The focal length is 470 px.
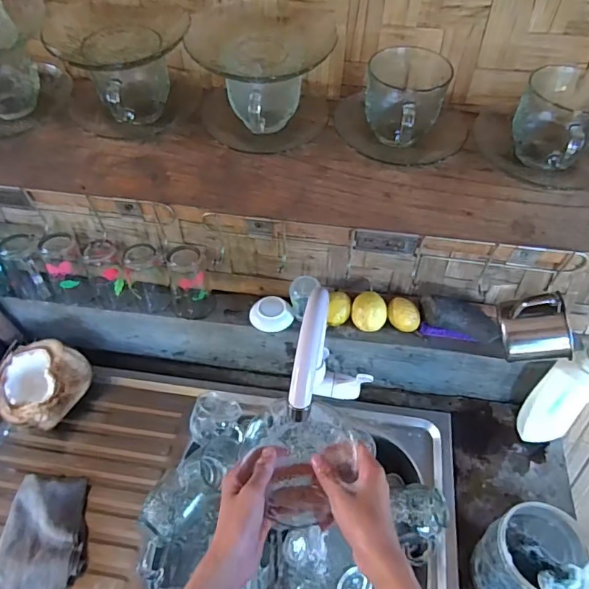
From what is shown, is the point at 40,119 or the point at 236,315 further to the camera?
the point at 236,315

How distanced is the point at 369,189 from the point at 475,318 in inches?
12.84

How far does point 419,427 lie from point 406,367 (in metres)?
0.098

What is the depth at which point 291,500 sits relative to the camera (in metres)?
0.534

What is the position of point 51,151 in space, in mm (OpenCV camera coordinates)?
(-258, -152, 497)

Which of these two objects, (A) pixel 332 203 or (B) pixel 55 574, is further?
(B) pixel 55 574

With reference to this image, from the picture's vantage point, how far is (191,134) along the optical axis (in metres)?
0.508

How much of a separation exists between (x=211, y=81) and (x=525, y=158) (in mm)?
369

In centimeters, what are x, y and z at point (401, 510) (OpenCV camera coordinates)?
(14.3, 28.8, 62.6)

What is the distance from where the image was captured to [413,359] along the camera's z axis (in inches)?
29.27

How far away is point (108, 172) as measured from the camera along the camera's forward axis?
48.1cm

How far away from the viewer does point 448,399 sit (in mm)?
787

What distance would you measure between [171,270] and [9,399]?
0.336 meters

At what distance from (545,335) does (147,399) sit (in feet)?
2.194

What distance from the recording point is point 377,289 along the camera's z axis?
0.747 meters

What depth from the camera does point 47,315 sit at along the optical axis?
2.674 feet

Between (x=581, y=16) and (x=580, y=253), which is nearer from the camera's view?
(x=580, y=253)

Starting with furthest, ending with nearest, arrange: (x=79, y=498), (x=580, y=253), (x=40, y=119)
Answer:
(x=79, y=498) → (x=40, y=119) → (x=580, y=253)

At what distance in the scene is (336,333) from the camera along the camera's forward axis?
2.420ft

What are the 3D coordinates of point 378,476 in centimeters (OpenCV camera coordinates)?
(9.1, 19.7, 50.8)

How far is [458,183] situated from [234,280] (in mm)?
426

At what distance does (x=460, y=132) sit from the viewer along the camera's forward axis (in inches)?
19.33

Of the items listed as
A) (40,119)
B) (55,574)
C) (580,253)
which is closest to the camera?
(580,253)
